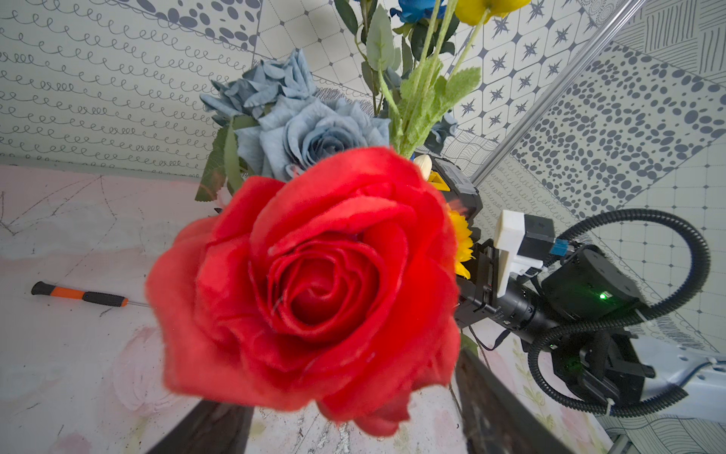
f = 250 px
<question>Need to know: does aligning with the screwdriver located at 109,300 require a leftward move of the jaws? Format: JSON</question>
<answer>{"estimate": true}</answer>
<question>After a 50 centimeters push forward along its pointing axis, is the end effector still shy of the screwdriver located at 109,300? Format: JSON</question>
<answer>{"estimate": false}</answer>
